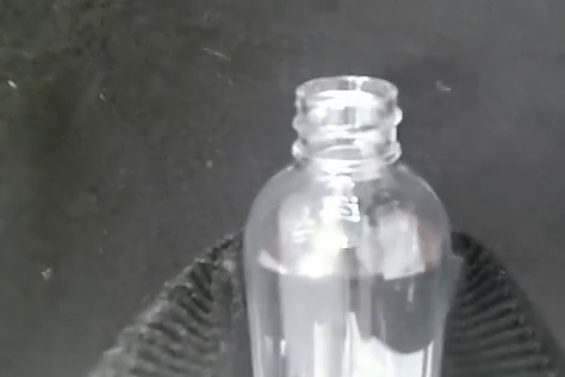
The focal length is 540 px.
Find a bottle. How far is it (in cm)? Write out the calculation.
Location: (347, 246)
Edge pixels: (244, 274), (451, 274)
Size in pixels = 451 - 244 = 207 px
Real size ≈ 4.3 cm
Distance from the camera = focal length * real size / size in pixels = 540 * 4.3 / 207 = 11.2 cm
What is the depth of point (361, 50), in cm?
12.6
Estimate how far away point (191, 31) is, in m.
0.12
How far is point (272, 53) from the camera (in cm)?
12.7
